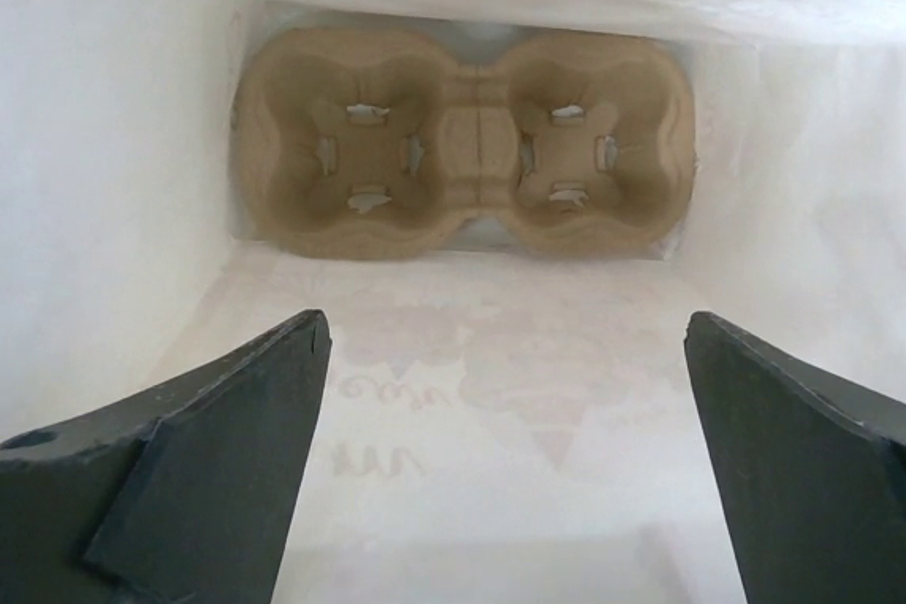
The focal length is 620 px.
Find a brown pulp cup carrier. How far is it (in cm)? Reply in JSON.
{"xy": [374, 141], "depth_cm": 30.9}
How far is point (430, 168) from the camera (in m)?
0.291
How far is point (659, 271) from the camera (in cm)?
29.3
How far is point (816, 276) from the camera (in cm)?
20.5
